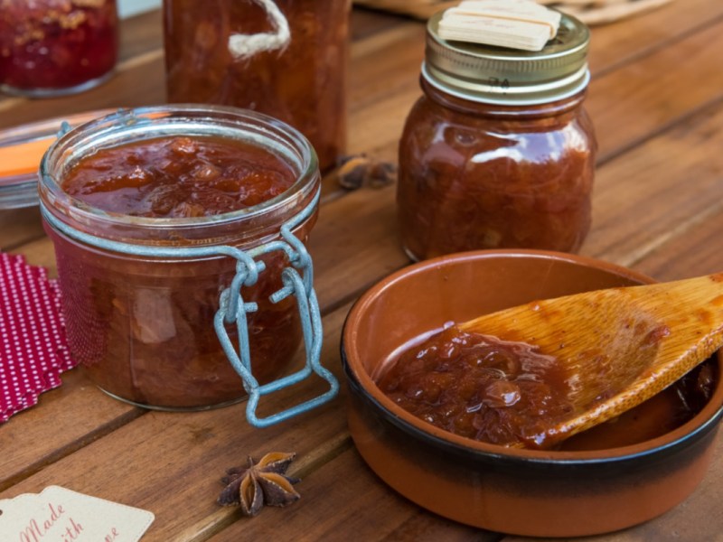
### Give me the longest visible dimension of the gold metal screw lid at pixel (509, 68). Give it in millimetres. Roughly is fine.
A ruler laid along the gold metal screw lid at pixel (509, 68) would read about 68 mm.

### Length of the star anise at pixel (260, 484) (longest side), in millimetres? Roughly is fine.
The span of the star anise at pixel (260, 484) along its longest direction is 29 mm.

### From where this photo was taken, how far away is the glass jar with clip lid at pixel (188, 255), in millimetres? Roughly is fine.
Measured from the camera, the glass jar with clip lid at pixel (188, 255) is 569 mm away.

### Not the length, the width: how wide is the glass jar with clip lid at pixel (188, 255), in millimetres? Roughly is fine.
The glass jar with clip lid at pixel (188, 255) is approximately 103 mm in width.

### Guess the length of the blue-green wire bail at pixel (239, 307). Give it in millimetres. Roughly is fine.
Physically, the blue-green wire bail at pixel (239, 307) is about 126 mm in length.

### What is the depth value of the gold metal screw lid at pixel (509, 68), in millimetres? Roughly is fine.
The gold metal screw lid at pixel (509, 68) appears at a camera distance of 636 mm.

